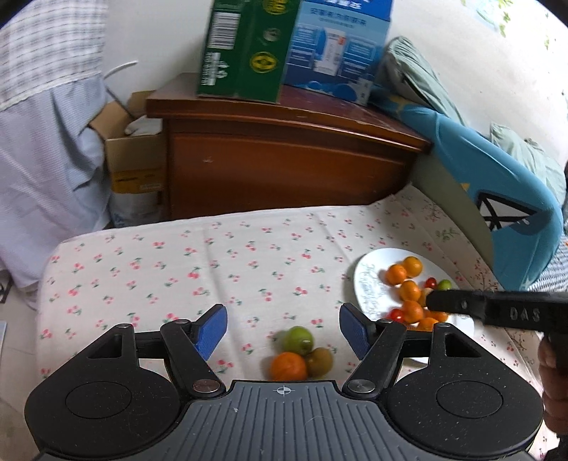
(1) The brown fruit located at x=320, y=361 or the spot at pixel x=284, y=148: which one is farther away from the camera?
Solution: The spot at pixel x=284, y=148.
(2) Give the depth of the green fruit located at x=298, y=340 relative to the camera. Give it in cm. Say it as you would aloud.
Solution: Twenty-four centimetres.
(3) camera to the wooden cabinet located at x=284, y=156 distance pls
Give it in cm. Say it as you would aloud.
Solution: Forty-one centimetres.
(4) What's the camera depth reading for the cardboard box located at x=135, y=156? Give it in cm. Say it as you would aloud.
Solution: Forty-six centimetres.
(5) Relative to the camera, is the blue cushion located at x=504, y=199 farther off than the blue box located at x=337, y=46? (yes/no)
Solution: No.
